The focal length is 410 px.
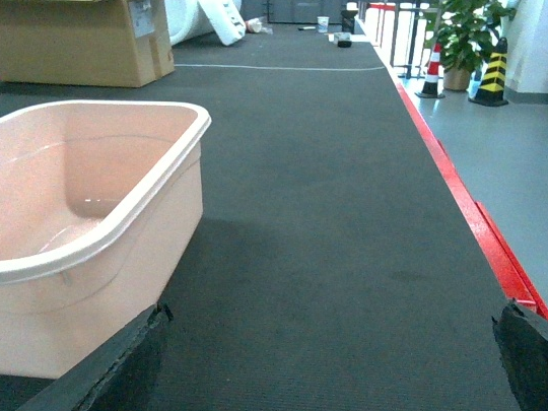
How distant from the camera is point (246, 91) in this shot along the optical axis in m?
1.20

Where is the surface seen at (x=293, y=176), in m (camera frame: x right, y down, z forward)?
(0.034, -0.049, 0.694)

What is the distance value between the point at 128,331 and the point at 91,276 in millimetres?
209

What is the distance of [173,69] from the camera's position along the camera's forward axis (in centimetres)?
145.1

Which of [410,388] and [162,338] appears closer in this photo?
[162,338]

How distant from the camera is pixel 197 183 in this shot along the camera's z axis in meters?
0.50

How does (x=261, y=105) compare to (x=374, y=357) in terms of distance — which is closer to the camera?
(x=374, y=357)

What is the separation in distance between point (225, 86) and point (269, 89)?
135 mm

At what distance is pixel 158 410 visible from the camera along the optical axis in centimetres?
31.6

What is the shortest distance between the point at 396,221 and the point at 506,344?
0.48 metres

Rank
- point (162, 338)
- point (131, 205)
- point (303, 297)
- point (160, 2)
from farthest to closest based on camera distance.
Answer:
point (160, 2)
point (303, 297)
point (131, 205)
point (162, 338)

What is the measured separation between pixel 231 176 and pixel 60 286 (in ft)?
1.48

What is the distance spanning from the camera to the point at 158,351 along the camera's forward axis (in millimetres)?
98

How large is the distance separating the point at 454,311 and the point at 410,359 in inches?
3.32

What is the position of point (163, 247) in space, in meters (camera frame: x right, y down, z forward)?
(-0.109, 0.042, 0.409)

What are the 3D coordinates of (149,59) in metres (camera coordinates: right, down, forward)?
(-0.379, -0.446, 1.281)

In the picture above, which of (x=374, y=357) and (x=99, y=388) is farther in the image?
(x=374, y=357)

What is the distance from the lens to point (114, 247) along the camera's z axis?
296 mm

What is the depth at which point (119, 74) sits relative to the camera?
4.023 ft

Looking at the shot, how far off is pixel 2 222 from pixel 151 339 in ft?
1.49

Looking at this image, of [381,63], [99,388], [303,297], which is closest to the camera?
[99,388]

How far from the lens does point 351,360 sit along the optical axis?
0.35 meters

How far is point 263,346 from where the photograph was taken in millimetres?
366
